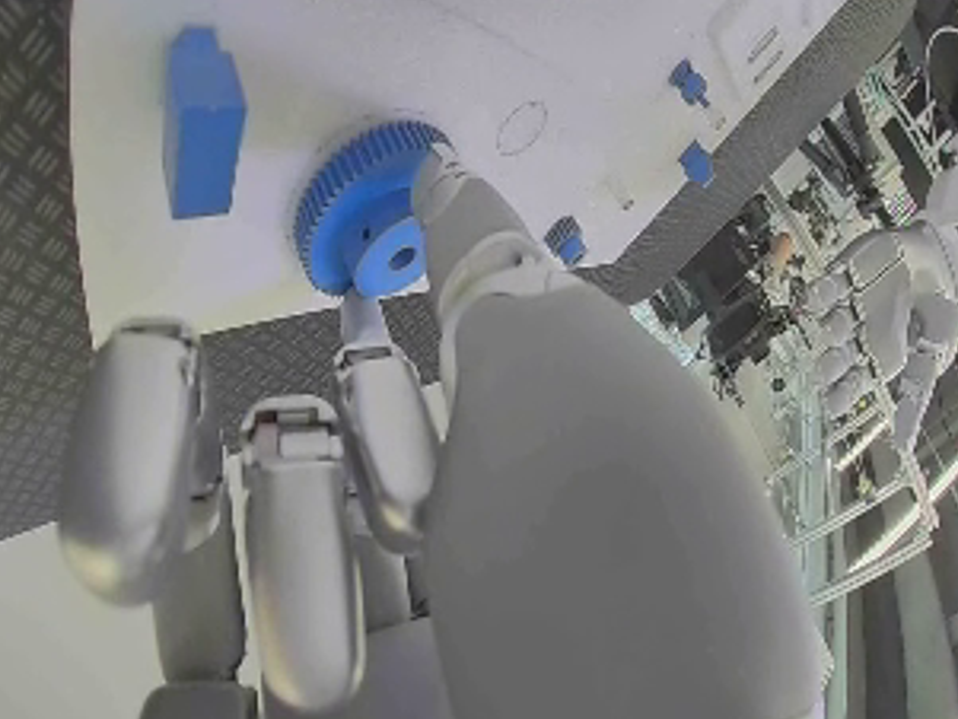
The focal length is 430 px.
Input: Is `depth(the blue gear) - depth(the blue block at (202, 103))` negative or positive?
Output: positive
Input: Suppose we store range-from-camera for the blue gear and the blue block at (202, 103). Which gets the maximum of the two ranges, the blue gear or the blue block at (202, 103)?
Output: the blue gear
